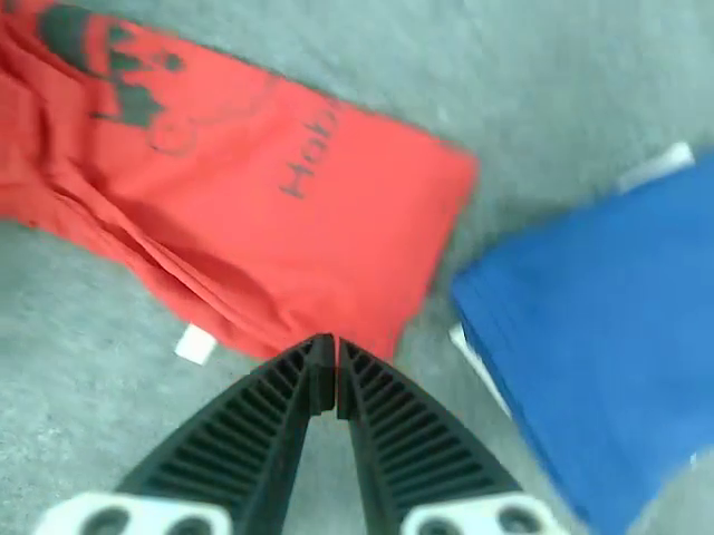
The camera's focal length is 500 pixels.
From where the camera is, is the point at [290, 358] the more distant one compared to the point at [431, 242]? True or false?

false

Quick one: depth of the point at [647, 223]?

25.8 centimeters

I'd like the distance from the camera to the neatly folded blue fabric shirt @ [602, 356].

25.5 centimeters

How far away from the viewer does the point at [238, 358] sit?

27.0 centimeters

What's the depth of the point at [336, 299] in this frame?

27.3 centimeters

